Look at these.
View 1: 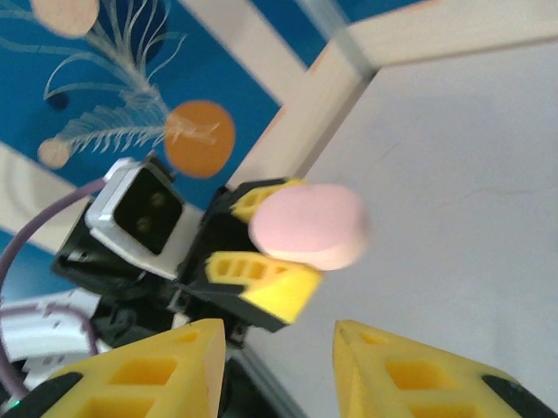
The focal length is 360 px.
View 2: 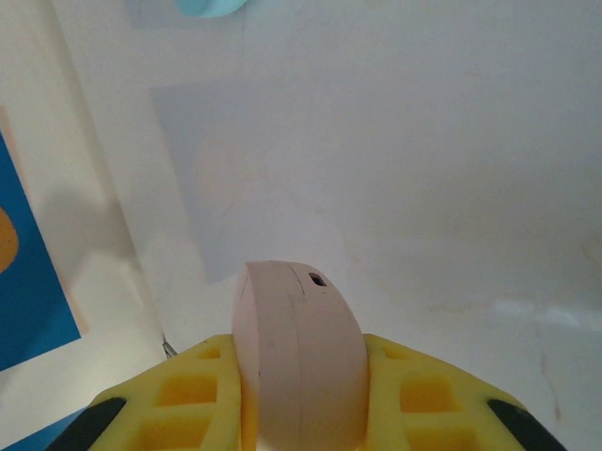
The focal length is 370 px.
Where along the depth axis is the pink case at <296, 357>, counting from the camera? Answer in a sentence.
From the look of it, the pink case at <296, 357> is 69 mm from the camera.

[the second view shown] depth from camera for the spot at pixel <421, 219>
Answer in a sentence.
The depth at the spot at pixel <421, 219> is 119 mm.

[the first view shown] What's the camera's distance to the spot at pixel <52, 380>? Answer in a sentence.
From the look of it, the spot at pixel <52, 380> is 61 mm from the camera.

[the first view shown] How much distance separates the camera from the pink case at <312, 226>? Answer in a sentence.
The camera sees the pink case at <312, 226> at a depth of 170 mm.

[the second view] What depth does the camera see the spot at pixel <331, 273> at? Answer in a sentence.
The camera is separated from the spot at pixel <331, 273> by 171 mm.

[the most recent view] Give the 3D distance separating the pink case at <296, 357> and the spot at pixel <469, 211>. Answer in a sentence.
A straight line from the pink case at <296, 357> to the spot at pixel <469, 211> would be 67 mm long.

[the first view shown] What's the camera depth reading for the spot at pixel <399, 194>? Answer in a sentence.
Looking through the camera, the spot at pixel <399, 194> is about 620 mm away.

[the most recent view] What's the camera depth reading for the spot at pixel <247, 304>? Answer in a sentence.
The camera is separated from the spot at pixel <247, 304> by 80 mm.

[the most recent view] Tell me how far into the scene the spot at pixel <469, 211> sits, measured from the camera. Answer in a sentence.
The depth at the spot at pixel <469, 211> is 104 mm.

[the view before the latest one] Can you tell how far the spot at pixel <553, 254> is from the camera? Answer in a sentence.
The camera's distance to the spot at pixel <553, 254> comes out to 410 mm.

